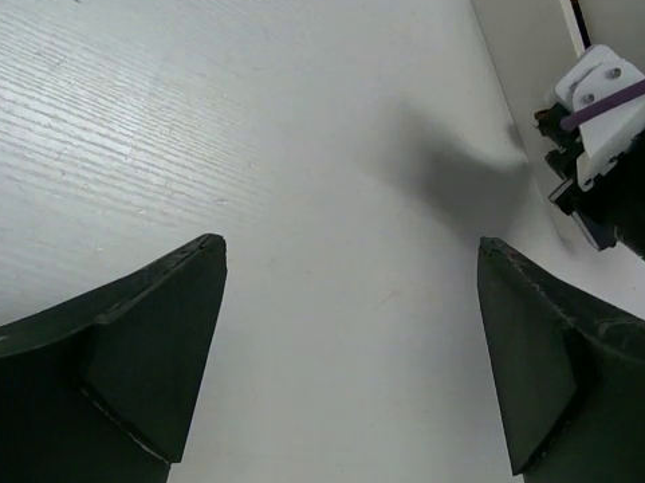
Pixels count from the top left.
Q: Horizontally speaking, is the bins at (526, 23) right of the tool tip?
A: Yes.
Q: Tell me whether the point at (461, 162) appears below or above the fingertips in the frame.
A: Above.
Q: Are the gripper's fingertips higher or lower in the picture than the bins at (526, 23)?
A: Lower.
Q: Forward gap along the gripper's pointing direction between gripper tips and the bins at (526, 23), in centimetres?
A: 29.2
